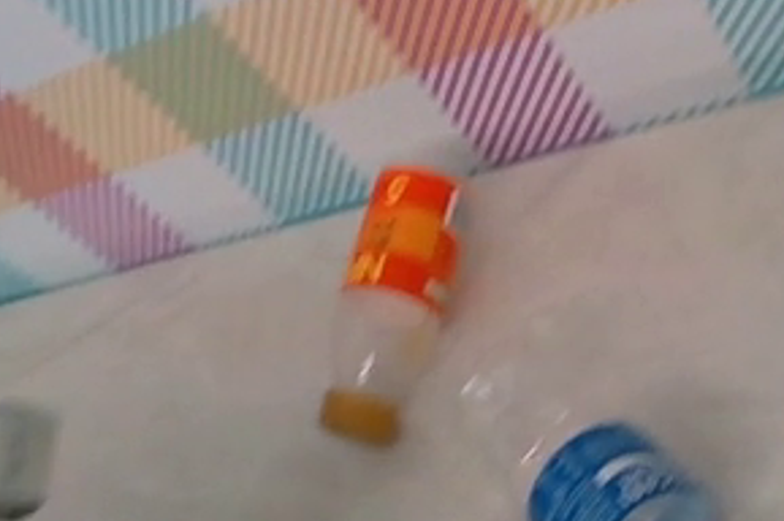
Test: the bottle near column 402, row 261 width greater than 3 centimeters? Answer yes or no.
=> yes
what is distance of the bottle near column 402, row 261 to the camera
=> Its depth is about 0.575 meters.
